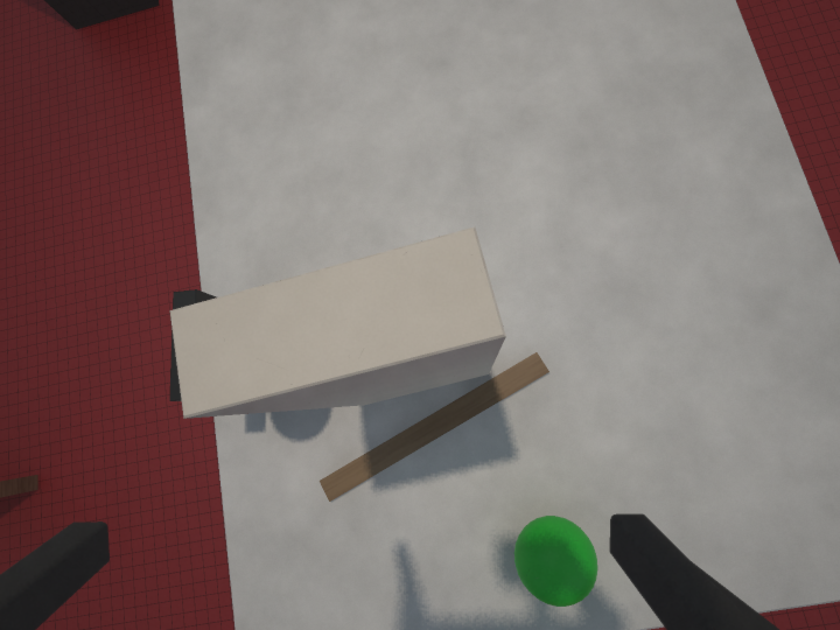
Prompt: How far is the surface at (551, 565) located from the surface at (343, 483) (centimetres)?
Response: 16.9

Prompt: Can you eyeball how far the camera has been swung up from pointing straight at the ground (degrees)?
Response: 12

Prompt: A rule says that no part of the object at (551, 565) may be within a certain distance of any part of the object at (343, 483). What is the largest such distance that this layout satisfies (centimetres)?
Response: 8.7

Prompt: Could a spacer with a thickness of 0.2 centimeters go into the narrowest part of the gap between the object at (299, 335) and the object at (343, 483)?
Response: Yes

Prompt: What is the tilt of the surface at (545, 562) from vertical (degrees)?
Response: 66

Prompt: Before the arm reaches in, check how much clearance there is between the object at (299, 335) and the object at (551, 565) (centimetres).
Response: 11.0

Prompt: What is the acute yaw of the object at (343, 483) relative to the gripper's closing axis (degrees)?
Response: 30

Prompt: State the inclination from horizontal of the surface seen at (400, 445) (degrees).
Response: 0

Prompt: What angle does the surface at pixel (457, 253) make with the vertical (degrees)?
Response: 90

